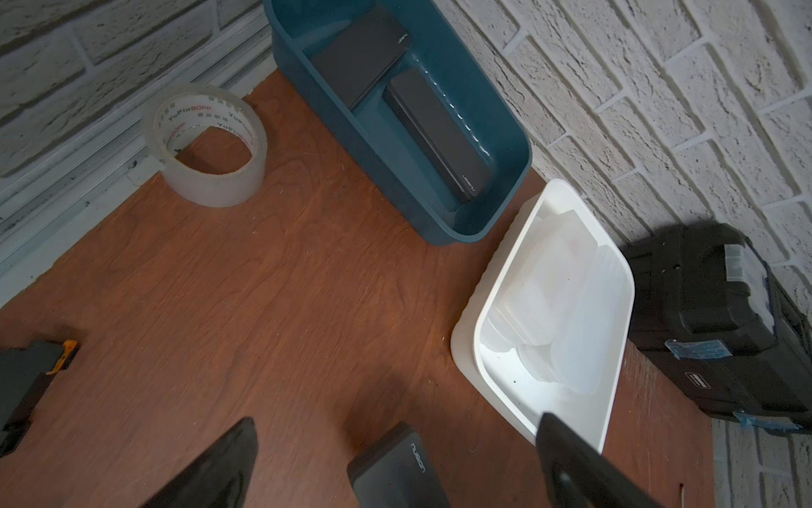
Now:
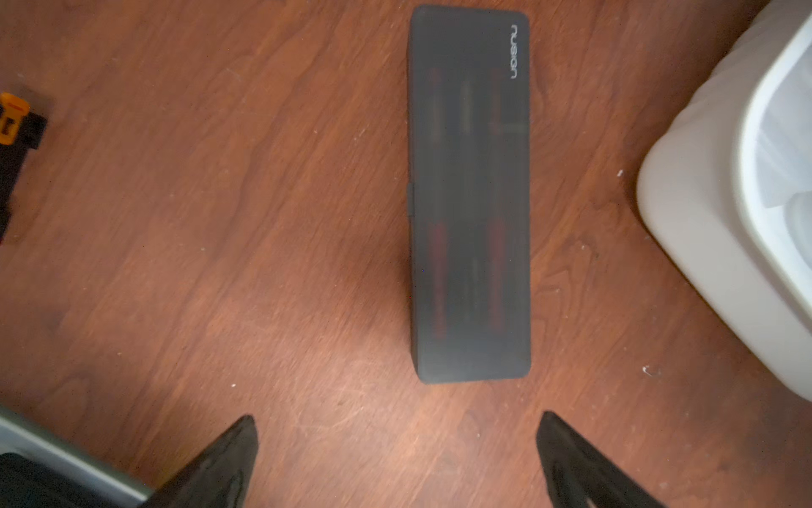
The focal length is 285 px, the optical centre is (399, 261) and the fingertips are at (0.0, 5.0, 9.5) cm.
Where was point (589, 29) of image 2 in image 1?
[421, 268]
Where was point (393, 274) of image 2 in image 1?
[325, 417]
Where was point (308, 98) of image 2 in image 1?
[273, 315]
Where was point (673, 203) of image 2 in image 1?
[462, 360]
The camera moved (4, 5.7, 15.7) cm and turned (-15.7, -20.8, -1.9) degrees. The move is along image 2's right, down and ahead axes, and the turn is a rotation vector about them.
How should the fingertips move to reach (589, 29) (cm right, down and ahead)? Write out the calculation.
Match in image 1: (421, 268)
Lens distortion: small, but non-square pixels can throw off triangulation
Estimated depth ≈ 19.9 cm
Right of the camera ≈ 13.3 cm
Down from the camera ≈ -15.2 cm
From the fingertips = (right, down, depth) - fingertips = (13.3, -15.2, 19.9) - (0.0, 5.0, 9.5) = (13.3, -20.2, 10.4) cm
Between the fingers? no
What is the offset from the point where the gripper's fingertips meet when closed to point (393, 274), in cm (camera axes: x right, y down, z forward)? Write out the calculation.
Match in image 1: (325, 417)
Lens distortion: small, but non-square pixels can throw off triangulation
Estimated depth ≈ 18.8 cm
Right of the camera = (x - centre x) * depth / focal length = (393 - 399) * 18.8 / 285 = -0.4 cm
Down from the camera = (y - centre y) * depth / focal length = (274 - 261) * 18.8 / 285 = 0.9 cm
From the fingertips = (right, down, depth) - fingertips = (-0.4, 0.9, 18.8) - (0.0, 5.0, 9.5) = (-0.4, -4.1, 9.3) cm
Between the fingers? no
